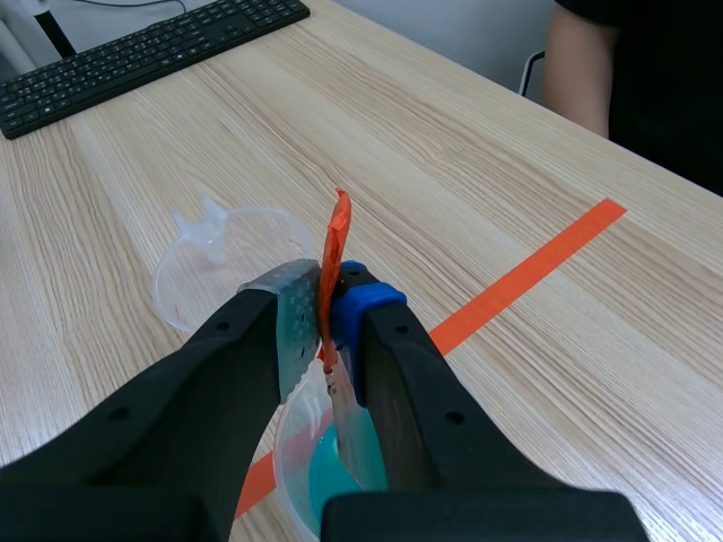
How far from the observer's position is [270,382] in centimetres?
10.2

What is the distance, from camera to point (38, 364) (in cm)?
33.1

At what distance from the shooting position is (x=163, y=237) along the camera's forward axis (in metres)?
0.397

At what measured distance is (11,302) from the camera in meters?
0.371

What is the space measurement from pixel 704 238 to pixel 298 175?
13.50 inches

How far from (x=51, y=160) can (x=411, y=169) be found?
0.403 metres

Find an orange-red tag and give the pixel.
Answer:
[333, 263]

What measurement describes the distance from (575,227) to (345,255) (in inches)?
7.33

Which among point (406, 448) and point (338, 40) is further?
point (338, 40)

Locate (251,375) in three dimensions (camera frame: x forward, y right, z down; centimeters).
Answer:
(9.2, -2.4, 2.2)

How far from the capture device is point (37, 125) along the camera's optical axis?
52.5cm

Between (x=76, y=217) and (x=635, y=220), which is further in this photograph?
(x=76, y=217)

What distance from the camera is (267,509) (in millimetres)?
254

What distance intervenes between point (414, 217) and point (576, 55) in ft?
1.136

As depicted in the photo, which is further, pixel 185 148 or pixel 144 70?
pixel 144 70

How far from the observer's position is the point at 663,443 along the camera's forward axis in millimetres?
252

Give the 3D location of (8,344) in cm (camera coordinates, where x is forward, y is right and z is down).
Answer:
(34.5, -28.5, 6.0)

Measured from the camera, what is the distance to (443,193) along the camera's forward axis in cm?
39.1
